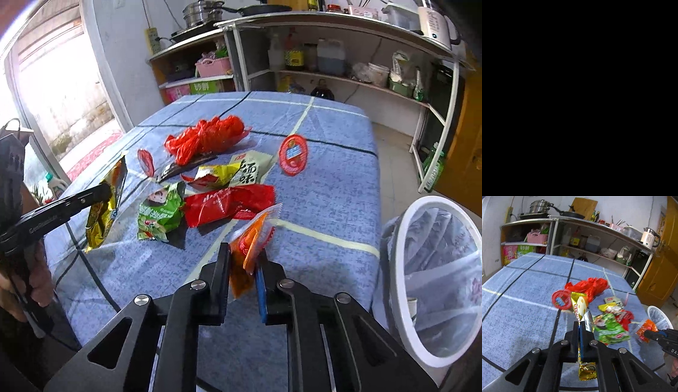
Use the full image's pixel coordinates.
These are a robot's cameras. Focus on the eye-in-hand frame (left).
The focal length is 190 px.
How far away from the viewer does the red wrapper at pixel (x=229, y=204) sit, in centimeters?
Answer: 16.9 cm
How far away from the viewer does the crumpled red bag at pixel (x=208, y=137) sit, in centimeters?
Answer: 23.5 cm
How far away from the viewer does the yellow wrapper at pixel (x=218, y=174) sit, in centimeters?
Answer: 18.7 cm
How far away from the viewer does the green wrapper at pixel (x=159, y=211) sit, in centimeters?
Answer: 17.1 cm
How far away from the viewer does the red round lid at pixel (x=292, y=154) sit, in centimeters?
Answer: 19.9 cm
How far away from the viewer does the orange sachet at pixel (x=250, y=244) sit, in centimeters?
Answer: 10.8 cm
